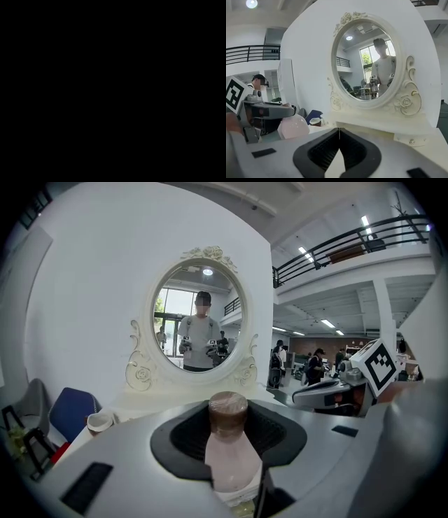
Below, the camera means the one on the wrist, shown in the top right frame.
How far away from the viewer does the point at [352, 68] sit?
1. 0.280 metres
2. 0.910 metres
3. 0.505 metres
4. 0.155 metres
3.
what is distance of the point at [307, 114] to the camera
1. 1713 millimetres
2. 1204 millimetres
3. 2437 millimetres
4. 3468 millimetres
2.
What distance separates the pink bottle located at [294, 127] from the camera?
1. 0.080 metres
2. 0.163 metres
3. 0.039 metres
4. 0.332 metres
2.
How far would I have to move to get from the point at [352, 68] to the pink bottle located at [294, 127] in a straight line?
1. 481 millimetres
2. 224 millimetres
1.
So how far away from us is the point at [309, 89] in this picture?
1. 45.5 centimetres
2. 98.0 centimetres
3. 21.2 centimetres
2.
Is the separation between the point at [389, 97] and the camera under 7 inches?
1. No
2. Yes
1.
